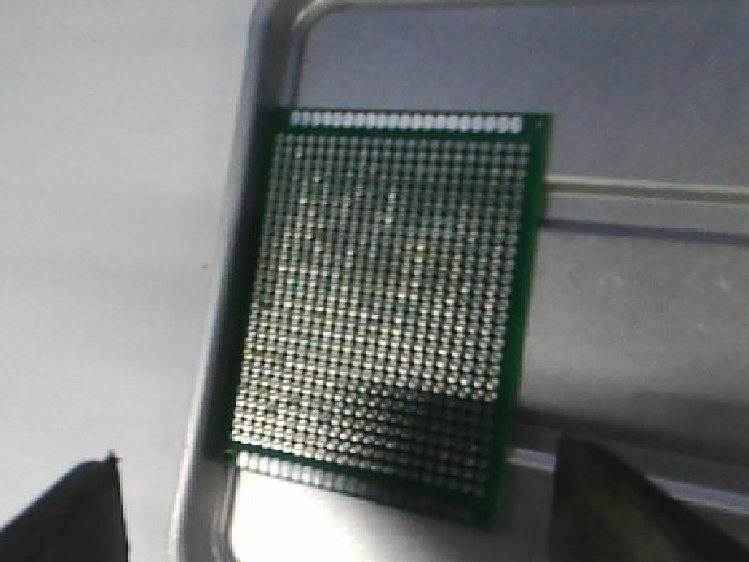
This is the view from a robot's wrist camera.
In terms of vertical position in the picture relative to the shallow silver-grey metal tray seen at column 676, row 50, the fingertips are further down.
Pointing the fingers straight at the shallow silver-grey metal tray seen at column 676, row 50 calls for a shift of 0.06 m right and 0.06 m up.
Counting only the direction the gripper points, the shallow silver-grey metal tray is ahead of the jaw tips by 0.06 m.
